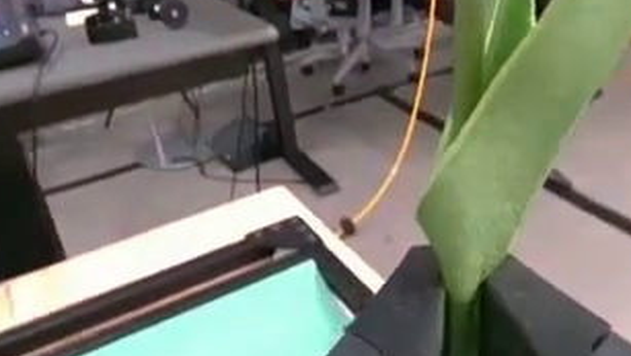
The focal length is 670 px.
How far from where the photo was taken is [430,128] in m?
2.897

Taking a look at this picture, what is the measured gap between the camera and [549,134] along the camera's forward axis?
9.1cm

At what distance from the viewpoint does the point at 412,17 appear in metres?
3.426

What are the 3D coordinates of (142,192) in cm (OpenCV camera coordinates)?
(-64.7, 5.3, 267.8)

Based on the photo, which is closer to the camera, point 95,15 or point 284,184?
point 95,15

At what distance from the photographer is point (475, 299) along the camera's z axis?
0.093m

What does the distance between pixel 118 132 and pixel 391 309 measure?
10.774ft

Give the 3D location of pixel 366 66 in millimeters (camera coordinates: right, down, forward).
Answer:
(283, -590, 3541)

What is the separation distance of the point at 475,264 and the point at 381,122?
2.954m

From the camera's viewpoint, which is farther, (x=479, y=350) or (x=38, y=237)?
(x=38, y=237)

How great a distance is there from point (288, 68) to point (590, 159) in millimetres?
1780

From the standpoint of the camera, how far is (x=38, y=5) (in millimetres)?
1097

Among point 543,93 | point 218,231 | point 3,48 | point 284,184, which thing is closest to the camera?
point 543,93

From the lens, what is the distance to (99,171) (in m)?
2.901

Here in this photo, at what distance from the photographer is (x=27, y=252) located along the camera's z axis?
0.906 m

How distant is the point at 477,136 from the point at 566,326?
2.9 cm

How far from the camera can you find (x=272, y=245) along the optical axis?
67.6 cm

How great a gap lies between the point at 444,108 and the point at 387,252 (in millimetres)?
1153

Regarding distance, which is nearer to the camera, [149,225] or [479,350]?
[479,350]

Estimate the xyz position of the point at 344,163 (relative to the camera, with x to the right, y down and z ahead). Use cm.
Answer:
(12.6, -5.9, 270.7)

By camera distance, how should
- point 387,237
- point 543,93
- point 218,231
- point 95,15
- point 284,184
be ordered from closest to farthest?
point 543,93 → point 218,231 → point 95,15 → point 387,237 → point 284,184

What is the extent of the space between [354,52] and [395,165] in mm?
919

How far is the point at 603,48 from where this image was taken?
0.088 metres
